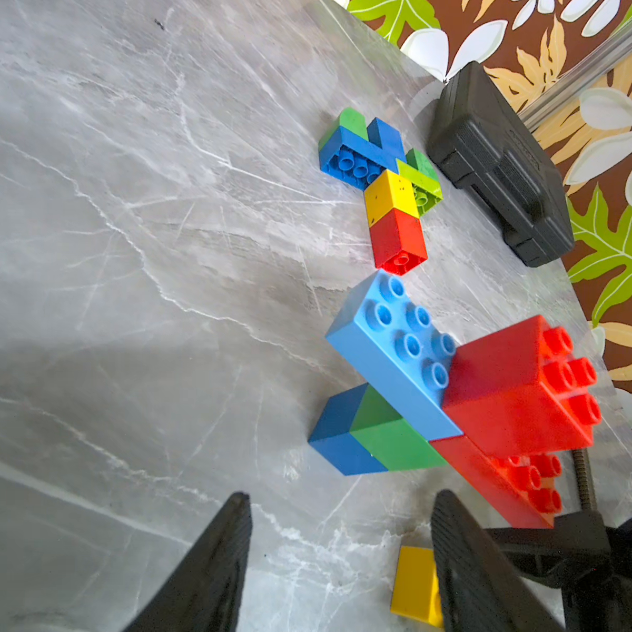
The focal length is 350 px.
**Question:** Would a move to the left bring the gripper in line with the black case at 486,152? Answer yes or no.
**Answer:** No

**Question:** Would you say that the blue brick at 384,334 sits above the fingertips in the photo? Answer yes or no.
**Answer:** Yes

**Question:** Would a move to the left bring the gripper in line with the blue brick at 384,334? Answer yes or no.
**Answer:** No

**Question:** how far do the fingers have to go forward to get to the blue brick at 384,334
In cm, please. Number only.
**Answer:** 5.1

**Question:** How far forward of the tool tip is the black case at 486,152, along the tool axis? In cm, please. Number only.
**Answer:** 38.4

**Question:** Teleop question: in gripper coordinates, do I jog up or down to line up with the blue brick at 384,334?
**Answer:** up

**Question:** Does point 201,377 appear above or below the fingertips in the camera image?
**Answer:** Above

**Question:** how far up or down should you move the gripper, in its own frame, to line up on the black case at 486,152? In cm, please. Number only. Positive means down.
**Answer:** -5.8

